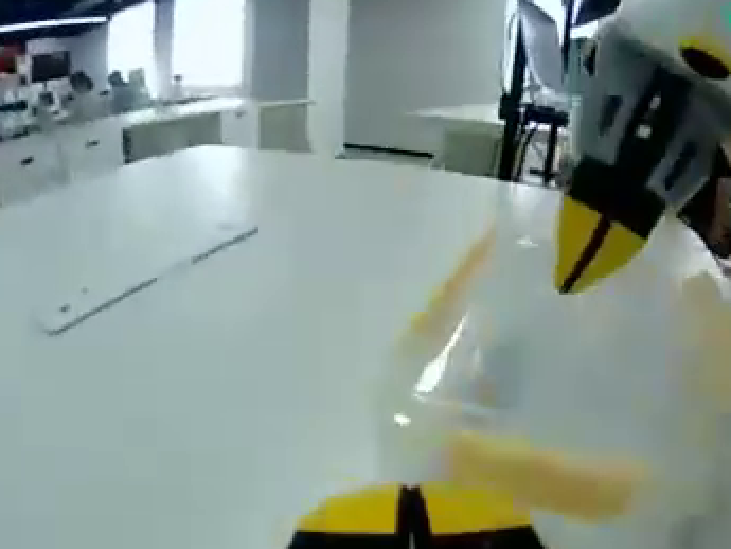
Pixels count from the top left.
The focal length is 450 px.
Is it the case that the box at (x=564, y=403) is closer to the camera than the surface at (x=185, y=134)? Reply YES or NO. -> YES
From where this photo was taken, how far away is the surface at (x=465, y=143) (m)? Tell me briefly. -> In this image, the depth of the surface at (x=465, y=143) is roughly 2.269m.
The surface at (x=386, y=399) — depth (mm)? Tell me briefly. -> Measured from the camera, the surface at (x=386, y=399) is 260mm away.
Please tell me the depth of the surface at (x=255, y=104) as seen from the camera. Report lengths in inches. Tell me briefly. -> In this image, the depth of the surface at (x=255, y=104) is roughly 121.2in.
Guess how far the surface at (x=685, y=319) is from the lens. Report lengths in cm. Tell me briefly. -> Relative to the camera, the surface at (x=685, y=319) sits at a depth of 33.8cm.
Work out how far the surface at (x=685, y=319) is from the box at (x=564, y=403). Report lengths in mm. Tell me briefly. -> Going straight from the surface at (x=685, y=319) to the box at (x=564, y=403) covers 200mm.
